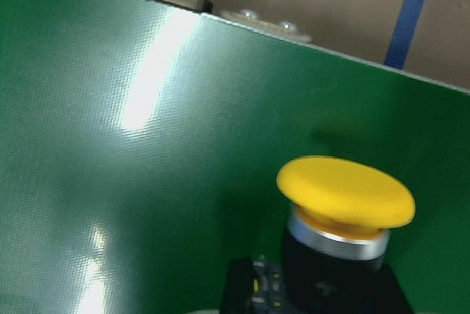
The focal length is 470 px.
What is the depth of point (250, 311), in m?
0.131
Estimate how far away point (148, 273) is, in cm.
17.7
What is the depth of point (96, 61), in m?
0.166
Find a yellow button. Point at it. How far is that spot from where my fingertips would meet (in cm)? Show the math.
Where the fingertips would meet: at (317, 289), depth ~ 16.0 cm
Yellow button: at (342, 190), depth ~ 14.0 cm
Ahead = object depth - fingertip depth = 14.0 - 16.0 = -2.0 cm
Right of the fingertips ~ 0.6 cm
Down from the fingertips ~ -3.7 cm
Distance = sqrt(ahead**2 + right**2 + down**2) = sqrt((-2.0)**2 + 0.6**2 + (-3.7)**2) = 4.2 cm
